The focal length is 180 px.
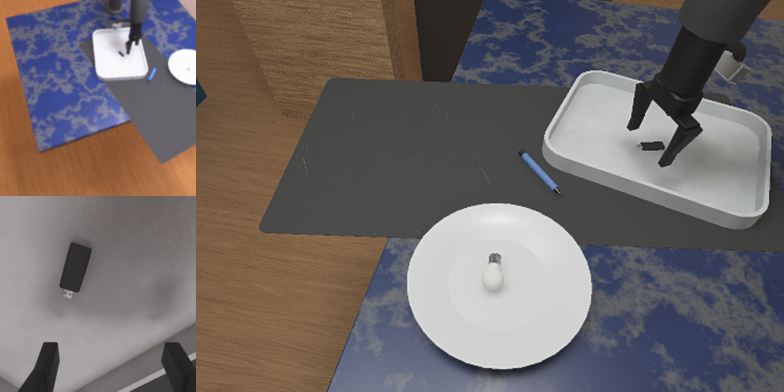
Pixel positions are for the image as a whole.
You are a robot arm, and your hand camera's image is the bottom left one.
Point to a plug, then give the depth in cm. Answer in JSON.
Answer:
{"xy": [75, 269], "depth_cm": 12.1}

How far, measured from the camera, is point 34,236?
118mm

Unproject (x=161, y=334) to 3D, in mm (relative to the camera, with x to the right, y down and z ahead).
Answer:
(51, 33, 151)

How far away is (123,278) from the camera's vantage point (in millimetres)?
130

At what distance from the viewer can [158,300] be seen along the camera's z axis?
137 millimetres

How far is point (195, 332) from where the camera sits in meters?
0.14

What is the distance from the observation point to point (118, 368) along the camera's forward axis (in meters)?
0.17

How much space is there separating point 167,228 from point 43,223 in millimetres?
77

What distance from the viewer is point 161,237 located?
117mm

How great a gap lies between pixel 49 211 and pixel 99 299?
69mm

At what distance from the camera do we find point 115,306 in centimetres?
14.0

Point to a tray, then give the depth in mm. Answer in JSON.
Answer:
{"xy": [116, 301], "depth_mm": 138}

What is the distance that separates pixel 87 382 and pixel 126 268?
0.403 feet

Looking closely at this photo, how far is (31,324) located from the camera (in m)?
0.15

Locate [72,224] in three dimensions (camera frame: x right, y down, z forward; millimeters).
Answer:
(-16, -43, 114)

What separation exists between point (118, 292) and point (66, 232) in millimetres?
56
